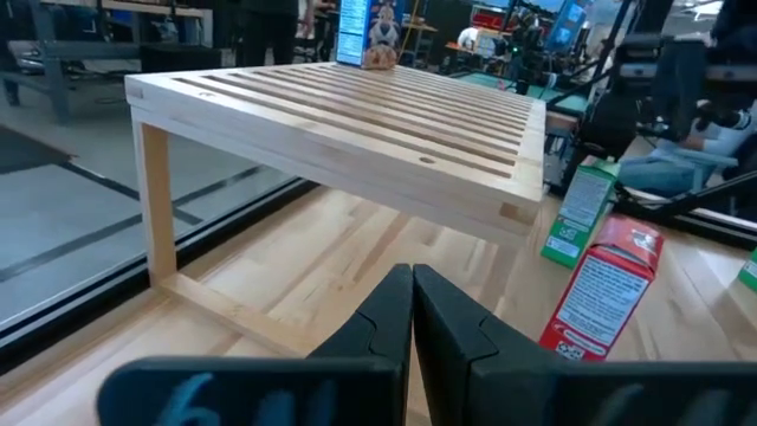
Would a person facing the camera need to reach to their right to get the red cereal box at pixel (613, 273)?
no
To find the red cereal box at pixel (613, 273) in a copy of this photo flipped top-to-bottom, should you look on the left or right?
right
